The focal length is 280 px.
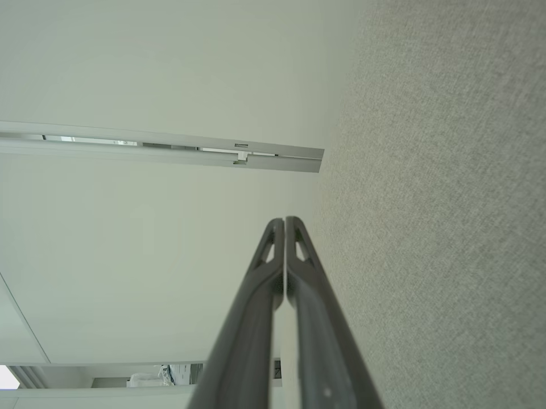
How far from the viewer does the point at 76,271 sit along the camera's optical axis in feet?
3.097

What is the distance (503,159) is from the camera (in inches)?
5.30

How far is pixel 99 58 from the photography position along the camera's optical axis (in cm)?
61.4

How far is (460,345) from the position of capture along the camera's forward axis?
0.502 ft

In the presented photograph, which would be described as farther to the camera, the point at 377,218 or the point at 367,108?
the point at 367,108

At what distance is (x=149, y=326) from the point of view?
44.10 inches

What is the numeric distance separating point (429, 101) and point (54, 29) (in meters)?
0.751

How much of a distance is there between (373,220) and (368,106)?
11.5cm

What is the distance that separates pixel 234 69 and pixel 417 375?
65.8cm

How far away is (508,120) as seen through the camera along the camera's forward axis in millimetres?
133

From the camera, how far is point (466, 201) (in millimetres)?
154

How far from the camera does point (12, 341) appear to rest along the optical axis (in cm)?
112.9

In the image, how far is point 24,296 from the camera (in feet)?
3.252

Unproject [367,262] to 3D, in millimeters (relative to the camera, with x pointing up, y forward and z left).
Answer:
(-53, 255, -86)

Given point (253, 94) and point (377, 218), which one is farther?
point (253, 94)

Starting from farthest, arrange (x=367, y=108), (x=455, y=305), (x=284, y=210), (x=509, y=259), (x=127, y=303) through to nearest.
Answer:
(x=127, y=303)
(x=284, y=210)
(x=367, y=108)
(x=455, y=305)
(x=509, y=259)

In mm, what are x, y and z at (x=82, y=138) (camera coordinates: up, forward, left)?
(167, 703, 477)

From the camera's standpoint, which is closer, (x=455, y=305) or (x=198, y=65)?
(x=455, y=305)

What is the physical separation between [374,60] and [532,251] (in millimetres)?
228

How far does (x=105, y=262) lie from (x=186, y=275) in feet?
0.874

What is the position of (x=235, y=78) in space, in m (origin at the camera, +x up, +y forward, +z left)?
(0.298, 0.660, 0.086)

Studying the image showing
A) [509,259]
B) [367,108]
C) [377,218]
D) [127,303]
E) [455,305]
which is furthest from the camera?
[127,303]

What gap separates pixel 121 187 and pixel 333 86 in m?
0.630
